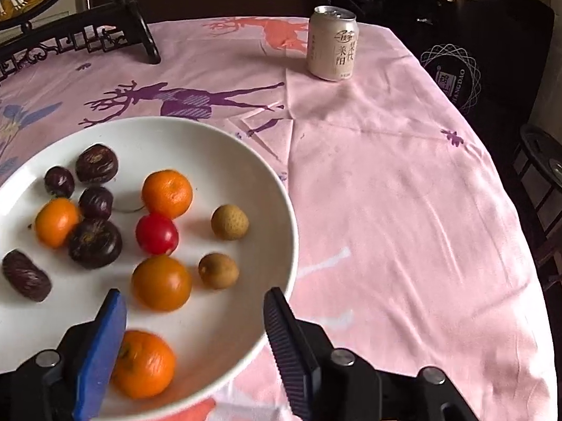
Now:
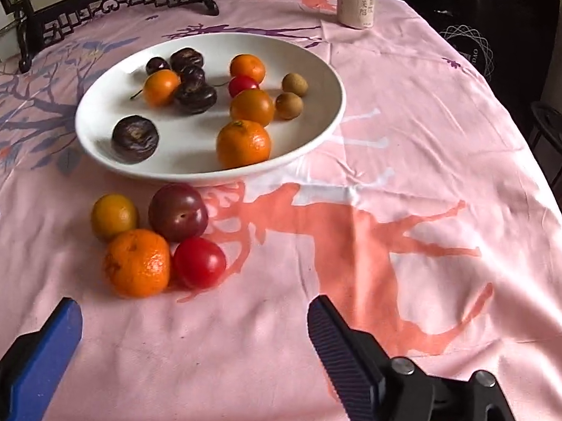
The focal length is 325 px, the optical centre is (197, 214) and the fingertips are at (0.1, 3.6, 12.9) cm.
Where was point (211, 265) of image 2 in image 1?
out of view
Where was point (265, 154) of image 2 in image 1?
[165, 382]
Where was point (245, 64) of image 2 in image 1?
[161, 191]
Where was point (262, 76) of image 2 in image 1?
[187, 204]
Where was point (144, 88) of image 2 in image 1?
[34, 227]
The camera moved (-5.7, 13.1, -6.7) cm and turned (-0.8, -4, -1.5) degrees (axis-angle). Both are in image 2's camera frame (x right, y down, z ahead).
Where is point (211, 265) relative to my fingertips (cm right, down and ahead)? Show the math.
Same point in image 1: out of view, so can't triangulate
Depth by eye: about 18.6 cm
Right of the camera = (x - centre x) * depth / focal length = (211 - 197) * 18.6 / 325 = 0.8 cm
Down from the camera = (y - centre y) * depth / focal length = (265 - 214) * 18.6 / 325 = 2.9 cm
Offset = (right, down, depth) - fingertips = (0.8, 2.9, 18.6) - (0.1, 3.6, 12.9) = (0.7, -0.7, 5.7) cm
Between the fingers? no
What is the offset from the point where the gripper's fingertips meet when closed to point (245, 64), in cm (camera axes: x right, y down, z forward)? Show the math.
Same point in image 1: (161, 191)
Lens distortion: too large to triangulate
Depth by eye: about 29.9 cm
Right of the camera: about 4.8 cm
Down from the camera: about -15.1 cm
Offset = (right, down, depth) - fingertips = (4.8, -15.1, 29.9) - (0.1, 3.6, 12.9) = (4.7, -18.7, 17.0) cm
Between the fingers? no
